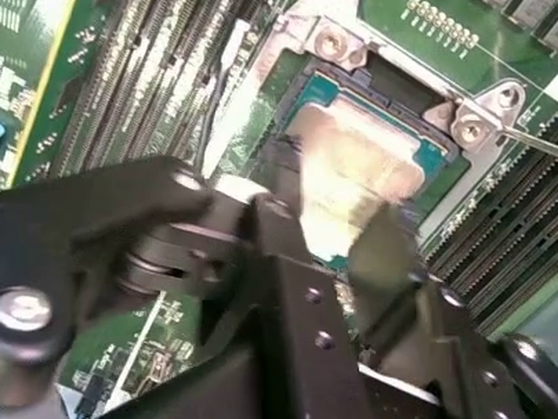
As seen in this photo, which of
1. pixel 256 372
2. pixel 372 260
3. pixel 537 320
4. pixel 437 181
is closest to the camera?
pixel 256 372

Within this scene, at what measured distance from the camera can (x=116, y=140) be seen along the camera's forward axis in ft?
0.54

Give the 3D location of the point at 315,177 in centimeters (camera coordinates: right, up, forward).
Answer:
(1.1, 0.9, 16.2)

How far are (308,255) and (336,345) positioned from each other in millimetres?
27

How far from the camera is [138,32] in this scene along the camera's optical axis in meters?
0.15

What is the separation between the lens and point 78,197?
8.9 cm

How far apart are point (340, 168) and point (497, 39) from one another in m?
0.05

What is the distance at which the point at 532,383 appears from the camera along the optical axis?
0.10 meters

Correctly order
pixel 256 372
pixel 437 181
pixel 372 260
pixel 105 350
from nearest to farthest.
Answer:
pixel 256 372
pixel 372 260
pixel 437 181
pixel 105 350

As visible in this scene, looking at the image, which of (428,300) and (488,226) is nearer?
(428,300)

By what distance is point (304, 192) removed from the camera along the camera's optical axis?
0.16m

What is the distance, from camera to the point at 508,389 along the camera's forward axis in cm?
9.1

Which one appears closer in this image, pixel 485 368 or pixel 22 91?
pixel 485 368

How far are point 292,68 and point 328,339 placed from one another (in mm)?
94

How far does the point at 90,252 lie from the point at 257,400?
1.38 inches

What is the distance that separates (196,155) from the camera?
16.8 centimetres

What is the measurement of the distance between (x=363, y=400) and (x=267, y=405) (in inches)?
0.51

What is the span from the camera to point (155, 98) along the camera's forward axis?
0.16 m

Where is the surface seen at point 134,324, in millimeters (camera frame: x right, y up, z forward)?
(-55, -44, 208)

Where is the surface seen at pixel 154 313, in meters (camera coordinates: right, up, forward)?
(-0.046, -0.039, 0.203)

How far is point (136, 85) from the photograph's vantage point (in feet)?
0.51

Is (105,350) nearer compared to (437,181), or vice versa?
(437,181)

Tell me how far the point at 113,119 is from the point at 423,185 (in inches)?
3.67
